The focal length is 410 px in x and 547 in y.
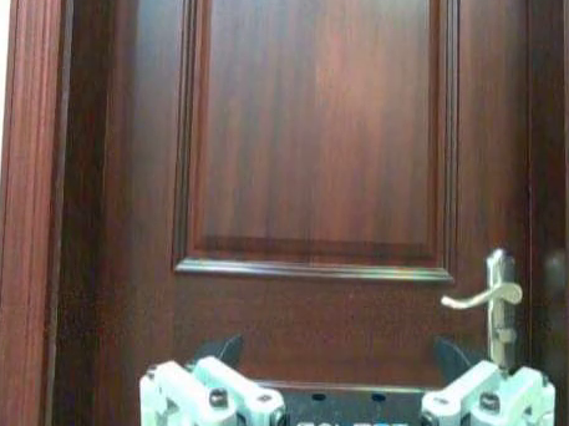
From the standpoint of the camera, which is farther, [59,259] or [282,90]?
[282,90]

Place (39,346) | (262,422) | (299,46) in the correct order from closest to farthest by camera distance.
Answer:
(262,422), (39,346), (299,46)

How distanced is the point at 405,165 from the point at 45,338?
54.1 cm

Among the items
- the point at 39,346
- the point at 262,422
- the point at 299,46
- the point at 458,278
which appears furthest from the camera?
the point at 299,46

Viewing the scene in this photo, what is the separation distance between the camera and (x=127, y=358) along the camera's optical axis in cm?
64.7

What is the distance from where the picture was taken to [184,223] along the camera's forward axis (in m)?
0.651

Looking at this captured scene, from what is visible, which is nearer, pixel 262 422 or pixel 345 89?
pixel 262 422

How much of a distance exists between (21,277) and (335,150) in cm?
45.4

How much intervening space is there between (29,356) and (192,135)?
1.040 feet

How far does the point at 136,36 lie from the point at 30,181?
0.234m

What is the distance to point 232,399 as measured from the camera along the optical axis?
0.145 m

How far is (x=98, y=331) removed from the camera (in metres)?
0.647

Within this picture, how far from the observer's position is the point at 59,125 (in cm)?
57.2

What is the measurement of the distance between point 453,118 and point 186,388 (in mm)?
575

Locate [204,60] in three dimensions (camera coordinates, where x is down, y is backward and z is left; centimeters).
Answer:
(-18.4, -66.1, 12.5)

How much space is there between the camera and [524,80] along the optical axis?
602 mm

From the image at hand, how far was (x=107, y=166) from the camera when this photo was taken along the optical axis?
66.2cm

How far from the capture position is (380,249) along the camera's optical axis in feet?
2.023

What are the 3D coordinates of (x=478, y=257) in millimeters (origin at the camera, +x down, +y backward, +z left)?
(52, -598, -304)

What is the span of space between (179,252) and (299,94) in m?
0.266

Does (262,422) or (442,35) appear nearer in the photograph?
(262,422)

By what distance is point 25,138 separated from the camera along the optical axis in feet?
1.864

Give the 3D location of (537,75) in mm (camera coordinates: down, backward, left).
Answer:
(-158, -578, -387)
